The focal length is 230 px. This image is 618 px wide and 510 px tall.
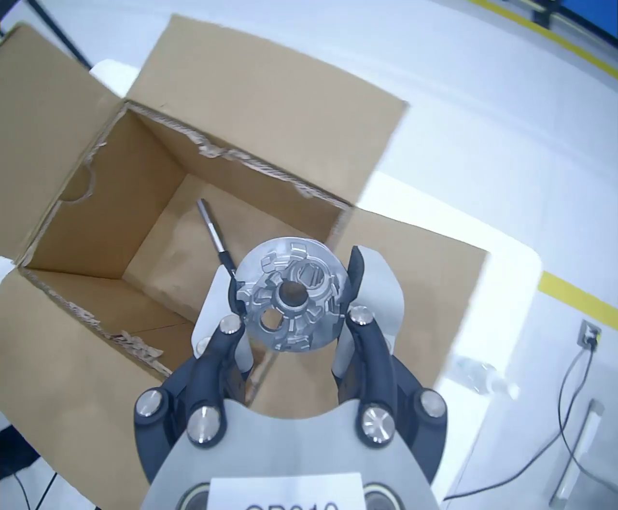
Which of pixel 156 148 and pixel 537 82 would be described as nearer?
pixel 156 148

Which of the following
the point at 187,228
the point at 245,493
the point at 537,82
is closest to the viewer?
the point at 245,493

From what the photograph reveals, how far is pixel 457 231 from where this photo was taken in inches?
15.20

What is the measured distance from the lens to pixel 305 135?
244mm

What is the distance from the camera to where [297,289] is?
0.115 m

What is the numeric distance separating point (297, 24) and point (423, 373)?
1731 mm

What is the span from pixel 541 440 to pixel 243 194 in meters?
1.458

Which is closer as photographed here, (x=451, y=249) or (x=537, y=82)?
(x=451, y=249)

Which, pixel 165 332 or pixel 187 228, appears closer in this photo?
pixel 165 332

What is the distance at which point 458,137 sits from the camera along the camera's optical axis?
109.4cm

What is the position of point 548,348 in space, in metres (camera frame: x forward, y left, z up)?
(0.911, -1.059, -0.417)

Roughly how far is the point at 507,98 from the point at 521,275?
4.439 ft

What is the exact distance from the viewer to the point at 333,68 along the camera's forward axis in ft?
0.819

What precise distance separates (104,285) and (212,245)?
0.164 meters

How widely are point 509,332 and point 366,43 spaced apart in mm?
1520

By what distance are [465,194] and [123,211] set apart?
125.0cm

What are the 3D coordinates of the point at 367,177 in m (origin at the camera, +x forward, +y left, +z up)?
(0.236, -0.067, 0.073)

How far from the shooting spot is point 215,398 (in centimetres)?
6.7

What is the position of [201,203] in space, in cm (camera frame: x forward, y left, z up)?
(39.5, 16.9, 7.8)

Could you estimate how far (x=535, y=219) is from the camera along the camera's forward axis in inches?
40.20

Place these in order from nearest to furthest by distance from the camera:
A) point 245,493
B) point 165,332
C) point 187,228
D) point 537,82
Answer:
1. point 245,493
2. point 165,332
3. point 187,228
4. point 537,82

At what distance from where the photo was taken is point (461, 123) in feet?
3.638

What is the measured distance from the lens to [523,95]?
1.142 meters
